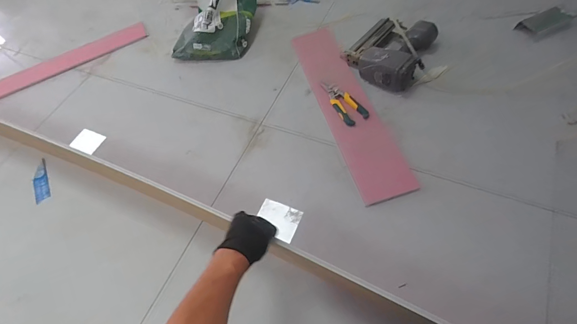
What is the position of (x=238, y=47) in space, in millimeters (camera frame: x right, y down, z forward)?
(-172, -393, 1025)

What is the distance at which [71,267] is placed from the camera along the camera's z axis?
0.773 meters

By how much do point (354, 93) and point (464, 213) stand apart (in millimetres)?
437

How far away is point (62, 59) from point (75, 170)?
51.7cm

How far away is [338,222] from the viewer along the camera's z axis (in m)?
0.736

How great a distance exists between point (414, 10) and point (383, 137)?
1.570ft

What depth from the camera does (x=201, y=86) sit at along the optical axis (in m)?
1.023

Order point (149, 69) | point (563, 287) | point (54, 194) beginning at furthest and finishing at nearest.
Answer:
point (149, 69)
point (54, 194)
point (563, 287)

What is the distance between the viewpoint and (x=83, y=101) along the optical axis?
1030 millimetres

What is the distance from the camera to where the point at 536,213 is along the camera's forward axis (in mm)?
672

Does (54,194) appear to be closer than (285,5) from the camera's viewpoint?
Yes

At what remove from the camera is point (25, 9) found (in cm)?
129.1

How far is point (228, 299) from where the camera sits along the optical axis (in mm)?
404

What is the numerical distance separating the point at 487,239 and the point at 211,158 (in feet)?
2.487

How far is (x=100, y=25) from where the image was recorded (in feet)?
3.994

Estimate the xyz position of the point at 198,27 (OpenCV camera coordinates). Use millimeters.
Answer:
(-300, -453, 1000)

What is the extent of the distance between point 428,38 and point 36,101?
1.289 metres

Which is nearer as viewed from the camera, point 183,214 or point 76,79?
point 183,214

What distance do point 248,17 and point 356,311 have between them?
0.956 meters

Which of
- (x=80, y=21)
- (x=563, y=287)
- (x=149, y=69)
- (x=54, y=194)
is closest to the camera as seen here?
(x=563, y=287)

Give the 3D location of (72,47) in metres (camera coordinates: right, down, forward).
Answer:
(-0.862, -0.456, 1.190)

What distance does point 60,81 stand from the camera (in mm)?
1091

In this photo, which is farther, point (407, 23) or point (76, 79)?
point (76, 79)
